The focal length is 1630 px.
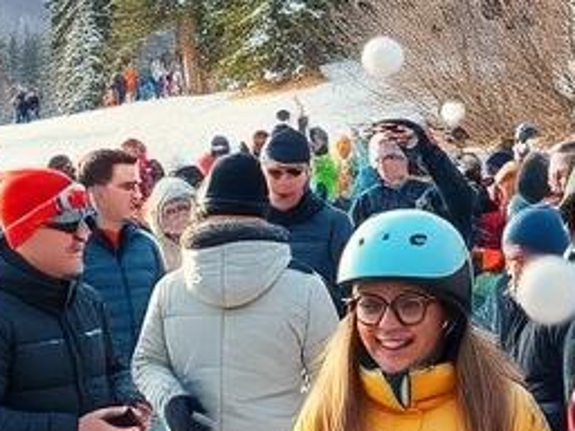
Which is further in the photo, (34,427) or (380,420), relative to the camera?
(34,427)

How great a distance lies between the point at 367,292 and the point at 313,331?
200cm

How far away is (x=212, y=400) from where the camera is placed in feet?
19.0

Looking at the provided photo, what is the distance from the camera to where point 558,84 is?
27.8 m

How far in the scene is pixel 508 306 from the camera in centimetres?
535

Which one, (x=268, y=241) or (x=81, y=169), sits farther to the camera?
(x=81, y=169)

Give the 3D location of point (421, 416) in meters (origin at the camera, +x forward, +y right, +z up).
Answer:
(3.78, 0.31, -0.47)

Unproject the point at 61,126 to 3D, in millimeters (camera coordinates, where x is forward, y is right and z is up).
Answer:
(46988, -6309, 2498)

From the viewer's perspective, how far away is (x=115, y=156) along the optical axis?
297 inches

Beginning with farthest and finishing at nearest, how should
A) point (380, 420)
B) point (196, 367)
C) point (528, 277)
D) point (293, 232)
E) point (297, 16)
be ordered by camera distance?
point (297, 16)
point (293, 232)
point (196, 367)
point (528, 277)
point (380, 420)

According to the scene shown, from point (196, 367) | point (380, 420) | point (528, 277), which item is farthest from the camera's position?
point (196, 367)

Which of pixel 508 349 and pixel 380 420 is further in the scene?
pixel 508 349

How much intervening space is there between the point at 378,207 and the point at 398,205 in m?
0.19

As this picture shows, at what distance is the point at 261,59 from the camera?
145 feet

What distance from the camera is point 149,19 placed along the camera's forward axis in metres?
51.0

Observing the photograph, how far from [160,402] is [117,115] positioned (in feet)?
138

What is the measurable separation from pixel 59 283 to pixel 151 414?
0.56 meters

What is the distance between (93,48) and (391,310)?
5884 centimetres

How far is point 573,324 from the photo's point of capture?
4904 mm

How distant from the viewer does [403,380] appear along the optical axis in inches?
148

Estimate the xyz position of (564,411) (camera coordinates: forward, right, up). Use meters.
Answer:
(5.01, 0.86, -0.61)

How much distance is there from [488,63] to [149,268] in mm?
22742

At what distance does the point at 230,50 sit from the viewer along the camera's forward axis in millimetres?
46517
